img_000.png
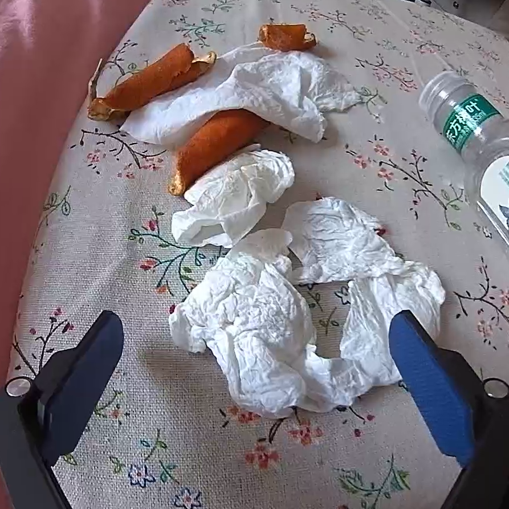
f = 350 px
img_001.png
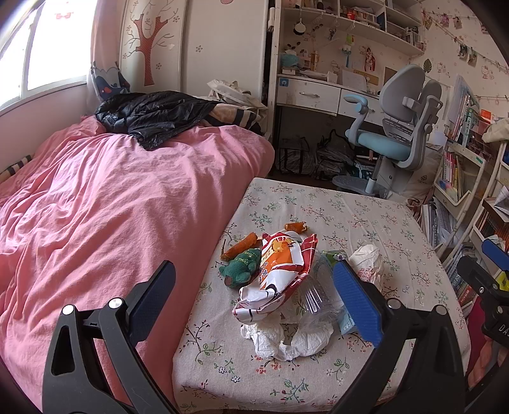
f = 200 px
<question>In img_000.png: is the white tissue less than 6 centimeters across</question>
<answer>yes</answer>
